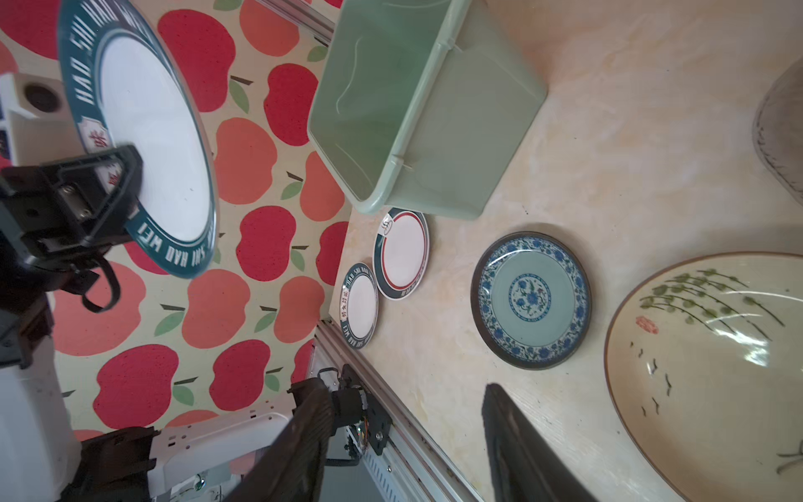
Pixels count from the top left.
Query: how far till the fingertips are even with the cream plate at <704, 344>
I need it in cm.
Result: Roughly 10.1 cm.
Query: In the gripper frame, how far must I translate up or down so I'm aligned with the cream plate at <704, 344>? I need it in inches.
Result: 3.3 in down.
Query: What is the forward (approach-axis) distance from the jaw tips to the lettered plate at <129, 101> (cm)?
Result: Roughly 15.9 cm.
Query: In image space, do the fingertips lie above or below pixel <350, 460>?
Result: Above.
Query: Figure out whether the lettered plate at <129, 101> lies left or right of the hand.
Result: Left.
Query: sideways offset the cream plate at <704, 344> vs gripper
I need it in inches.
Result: 9.5 in to the right.
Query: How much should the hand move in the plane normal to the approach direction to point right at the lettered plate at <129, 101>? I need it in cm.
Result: 19.4 cm to the left, 8.0 cm up.
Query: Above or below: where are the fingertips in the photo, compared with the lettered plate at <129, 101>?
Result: Below.
